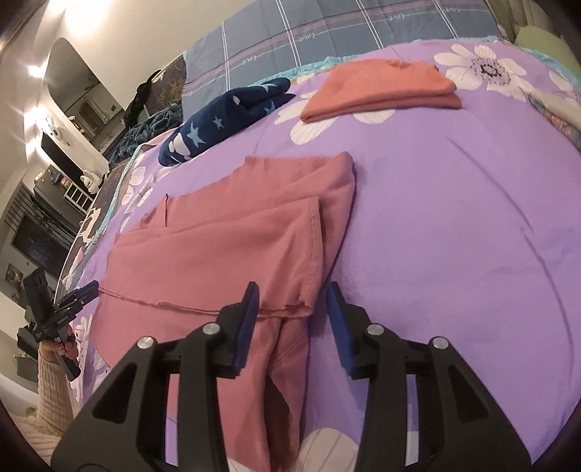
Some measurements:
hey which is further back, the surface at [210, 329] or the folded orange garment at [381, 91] The folded orange garment at [381, 91]
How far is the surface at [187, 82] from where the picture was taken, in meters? 0.837 meters
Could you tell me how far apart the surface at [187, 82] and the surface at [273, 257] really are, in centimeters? 113.4 centimeters
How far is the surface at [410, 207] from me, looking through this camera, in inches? 5.0 inches
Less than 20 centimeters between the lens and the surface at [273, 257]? Yes
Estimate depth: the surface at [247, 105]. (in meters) 0.352 meters
